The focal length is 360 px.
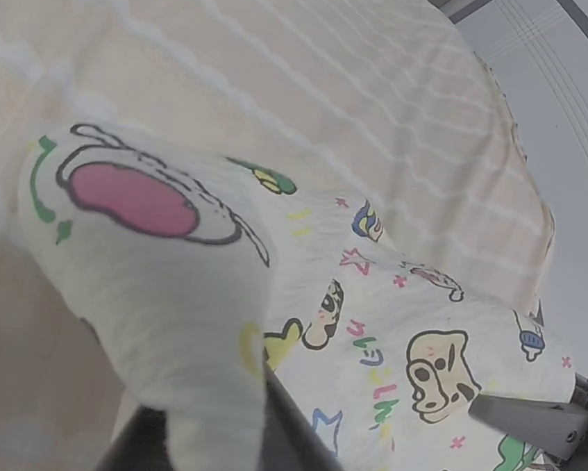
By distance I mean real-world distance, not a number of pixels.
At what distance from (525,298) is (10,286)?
2.180 feet

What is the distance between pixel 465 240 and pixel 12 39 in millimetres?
531

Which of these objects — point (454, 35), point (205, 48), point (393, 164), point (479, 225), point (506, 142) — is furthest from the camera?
point (454, 35)

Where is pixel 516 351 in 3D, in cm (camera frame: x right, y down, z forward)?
(12.0, 6.4, 18.4)

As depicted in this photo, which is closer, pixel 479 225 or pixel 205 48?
pixel 205 48

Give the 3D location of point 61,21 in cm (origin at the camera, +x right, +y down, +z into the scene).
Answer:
(-12.8, -11.8, 15.1)

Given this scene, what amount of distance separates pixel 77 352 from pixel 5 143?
0.313ft

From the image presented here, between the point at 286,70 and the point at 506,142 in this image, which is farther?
the point at 506,142

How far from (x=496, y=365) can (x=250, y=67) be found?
26.3 cm

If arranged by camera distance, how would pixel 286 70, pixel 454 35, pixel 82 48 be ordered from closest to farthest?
pixel 82 48
pixel 286 70
pixel 454 35

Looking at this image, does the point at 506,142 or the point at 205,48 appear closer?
the point at 205,48

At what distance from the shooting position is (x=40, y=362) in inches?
4.55

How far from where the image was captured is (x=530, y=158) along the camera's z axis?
35.17 inches

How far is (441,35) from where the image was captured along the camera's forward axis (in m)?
0.70

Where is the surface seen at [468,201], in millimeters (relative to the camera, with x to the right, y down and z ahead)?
(256, -42, 515)

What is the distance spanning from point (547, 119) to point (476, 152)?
0.54 meters

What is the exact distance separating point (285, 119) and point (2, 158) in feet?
0.70

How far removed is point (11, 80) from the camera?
0.13 meters

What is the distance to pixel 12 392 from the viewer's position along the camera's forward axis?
10.5 cm

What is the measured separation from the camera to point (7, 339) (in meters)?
0.11

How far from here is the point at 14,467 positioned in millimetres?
98

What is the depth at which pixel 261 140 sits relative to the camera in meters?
0.25

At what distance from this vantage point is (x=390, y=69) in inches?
21.06
